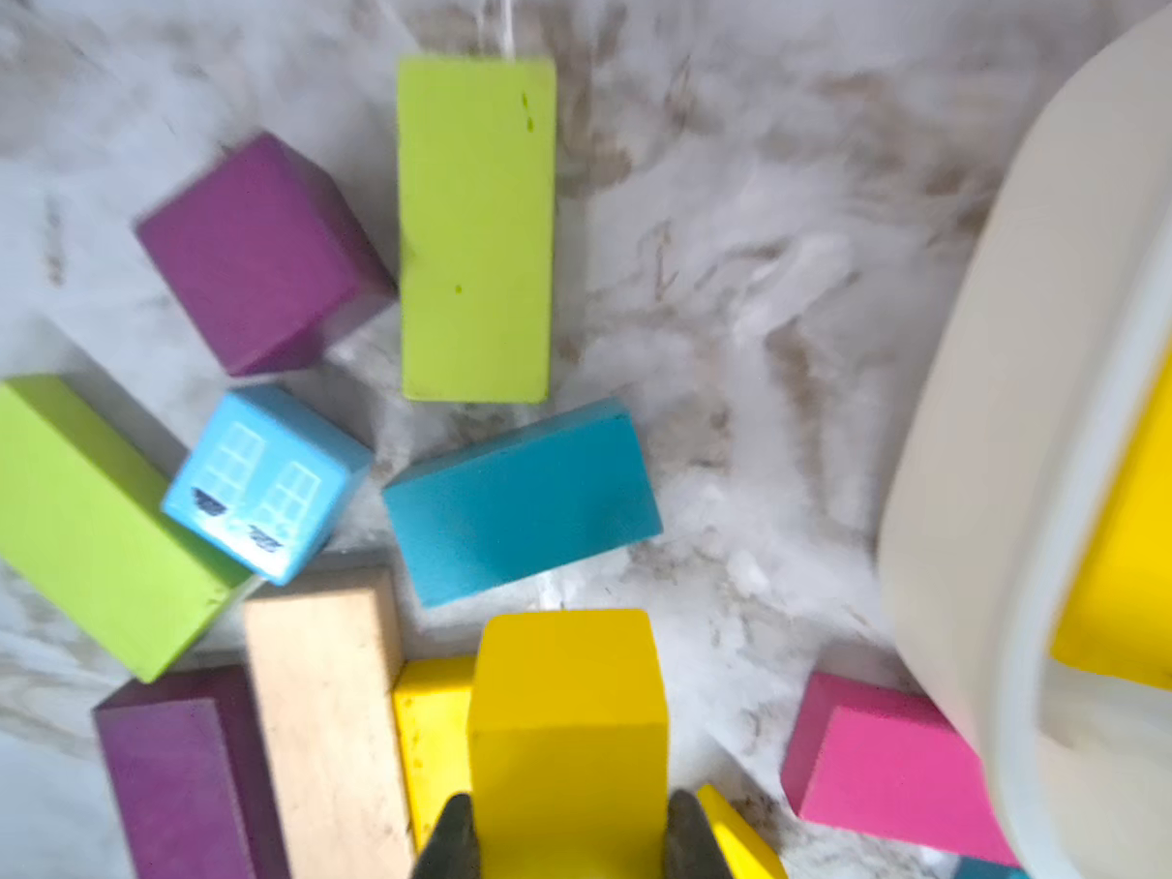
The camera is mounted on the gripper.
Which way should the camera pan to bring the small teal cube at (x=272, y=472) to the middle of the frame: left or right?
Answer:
left
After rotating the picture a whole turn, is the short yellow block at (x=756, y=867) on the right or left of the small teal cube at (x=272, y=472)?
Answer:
right
